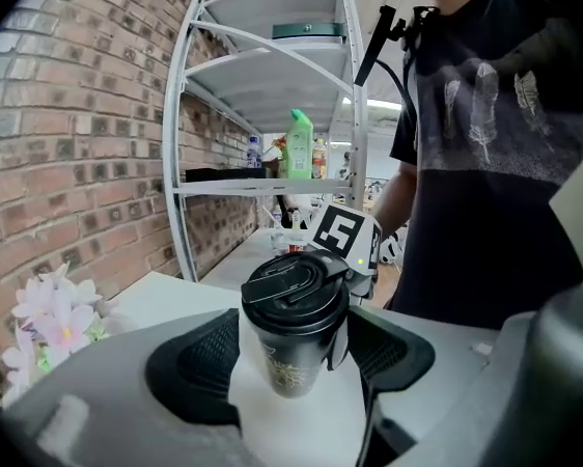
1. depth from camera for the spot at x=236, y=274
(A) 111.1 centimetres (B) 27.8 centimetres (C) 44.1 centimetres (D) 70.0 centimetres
D
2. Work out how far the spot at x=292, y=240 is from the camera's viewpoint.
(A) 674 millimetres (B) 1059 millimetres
B
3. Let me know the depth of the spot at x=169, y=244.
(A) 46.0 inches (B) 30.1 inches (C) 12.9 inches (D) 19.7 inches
D
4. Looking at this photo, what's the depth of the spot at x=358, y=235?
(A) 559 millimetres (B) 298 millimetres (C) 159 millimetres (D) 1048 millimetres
C
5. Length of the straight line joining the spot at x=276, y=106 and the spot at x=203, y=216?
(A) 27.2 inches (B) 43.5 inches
A
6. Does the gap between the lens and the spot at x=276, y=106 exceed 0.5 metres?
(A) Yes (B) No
A
